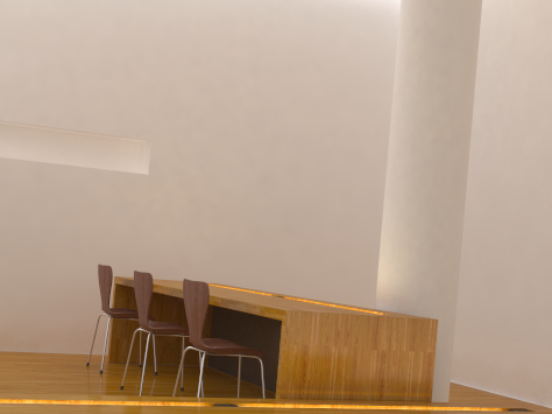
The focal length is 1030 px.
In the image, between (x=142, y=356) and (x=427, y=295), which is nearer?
(x=427, y=295)

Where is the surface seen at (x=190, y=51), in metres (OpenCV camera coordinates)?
(-0.65, -1.19, 8.11)

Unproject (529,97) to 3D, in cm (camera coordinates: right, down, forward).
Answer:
(179, -78, 725)

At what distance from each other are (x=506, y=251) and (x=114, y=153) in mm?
3074

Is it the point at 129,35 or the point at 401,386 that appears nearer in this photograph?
the point at 401,386

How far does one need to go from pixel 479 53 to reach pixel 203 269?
8.92ft

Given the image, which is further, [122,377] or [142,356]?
[142,356]

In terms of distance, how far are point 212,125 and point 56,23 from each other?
1.36m

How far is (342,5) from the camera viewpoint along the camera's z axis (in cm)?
860

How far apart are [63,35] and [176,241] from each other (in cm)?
172

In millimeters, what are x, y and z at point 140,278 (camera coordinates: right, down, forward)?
(-752, 398, 5821)

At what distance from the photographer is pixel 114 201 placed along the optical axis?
7.87 m

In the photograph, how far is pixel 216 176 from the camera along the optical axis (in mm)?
8171

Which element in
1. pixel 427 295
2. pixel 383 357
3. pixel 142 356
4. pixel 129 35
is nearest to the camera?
pixel 383 357

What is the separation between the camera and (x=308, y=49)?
27.8 ft

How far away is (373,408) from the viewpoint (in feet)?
14.4

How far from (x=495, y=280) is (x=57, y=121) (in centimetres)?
339

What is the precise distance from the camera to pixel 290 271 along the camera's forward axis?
27.5 ft

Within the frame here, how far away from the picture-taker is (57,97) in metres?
7.73

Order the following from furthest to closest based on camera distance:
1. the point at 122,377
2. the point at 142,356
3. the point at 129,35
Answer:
the point at 129,35 > the point at 142,356 > the point at 122,377

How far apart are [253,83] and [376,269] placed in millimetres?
1863

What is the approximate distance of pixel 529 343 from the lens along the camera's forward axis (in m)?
6.94

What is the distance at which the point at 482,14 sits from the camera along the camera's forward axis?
7.95m
